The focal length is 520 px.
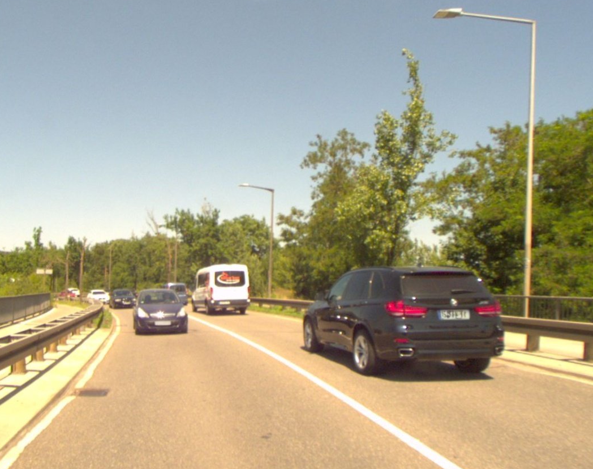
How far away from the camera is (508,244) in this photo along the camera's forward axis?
2214 cm

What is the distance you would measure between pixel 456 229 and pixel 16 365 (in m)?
23.7

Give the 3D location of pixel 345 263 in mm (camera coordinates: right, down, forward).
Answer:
(2412, 1648, 29782)

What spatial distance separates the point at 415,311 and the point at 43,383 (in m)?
5.62

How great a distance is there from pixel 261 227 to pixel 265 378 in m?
62.5

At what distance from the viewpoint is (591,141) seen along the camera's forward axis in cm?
1723

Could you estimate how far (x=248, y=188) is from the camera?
3822 cm

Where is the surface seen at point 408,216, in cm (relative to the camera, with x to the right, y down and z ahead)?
(420, -64, 2230)

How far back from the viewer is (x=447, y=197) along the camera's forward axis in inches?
1085

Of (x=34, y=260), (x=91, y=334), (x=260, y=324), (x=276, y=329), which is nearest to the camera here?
(x=91, y=334)

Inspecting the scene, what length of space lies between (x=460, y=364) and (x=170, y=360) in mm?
6123

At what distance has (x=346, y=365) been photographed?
10404 mm

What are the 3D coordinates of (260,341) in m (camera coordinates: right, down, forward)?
(-1.12, 3.08, 14.74)

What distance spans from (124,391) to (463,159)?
24993 mm

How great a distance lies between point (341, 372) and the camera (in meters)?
9.60

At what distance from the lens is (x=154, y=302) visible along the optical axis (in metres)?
18.2

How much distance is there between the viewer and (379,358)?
7.67 meters

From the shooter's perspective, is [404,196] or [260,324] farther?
[404,196]

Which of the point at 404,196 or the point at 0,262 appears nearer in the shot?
the point at 404,196

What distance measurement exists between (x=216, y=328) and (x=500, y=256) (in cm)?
1146

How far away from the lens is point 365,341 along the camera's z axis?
819 centimetres

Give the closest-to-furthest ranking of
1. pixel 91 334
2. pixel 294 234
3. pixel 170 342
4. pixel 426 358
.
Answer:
pixel 426 358 < pixel 170 342 < pixel 91 334 < pixel 294 234

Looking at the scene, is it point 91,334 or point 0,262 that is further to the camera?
point 0,262
